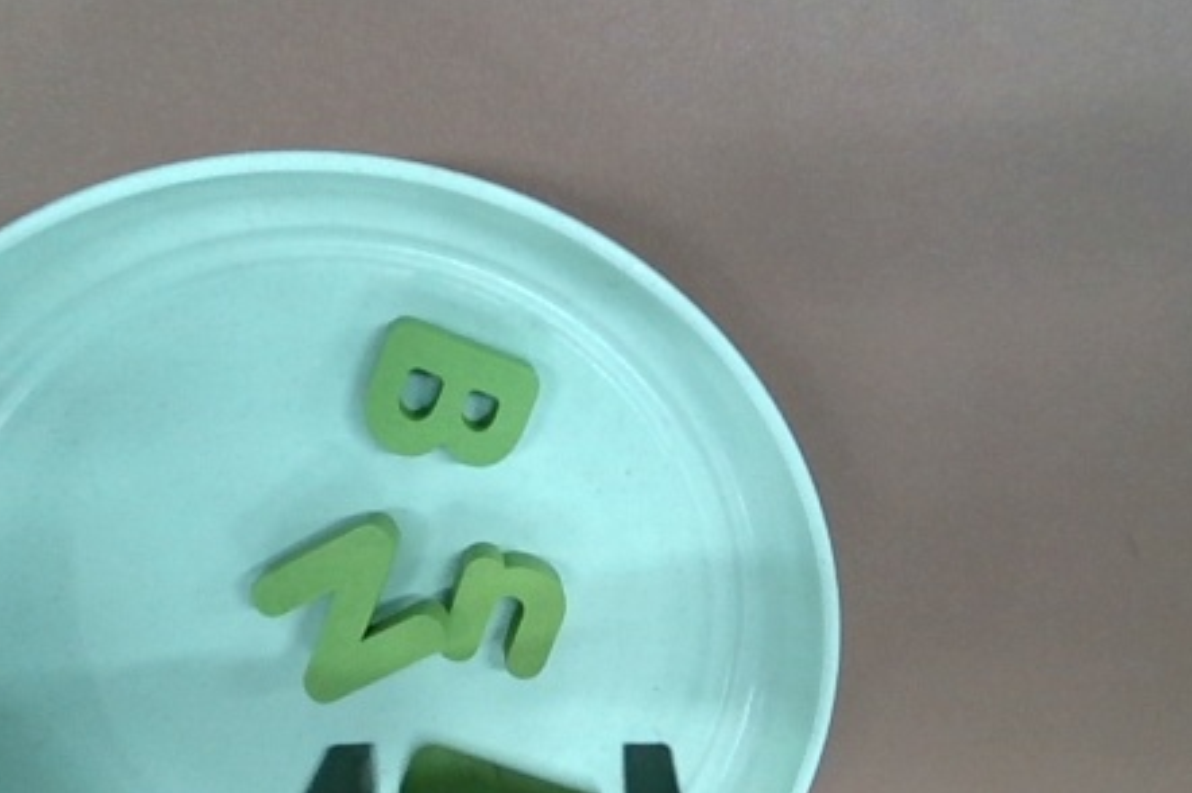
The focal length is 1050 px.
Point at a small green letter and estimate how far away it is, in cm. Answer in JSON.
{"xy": [449, 395], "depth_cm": 20.2}
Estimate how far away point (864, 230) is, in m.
0.217
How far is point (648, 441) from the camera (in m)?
0.211
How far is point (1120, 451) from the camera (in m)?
0.237
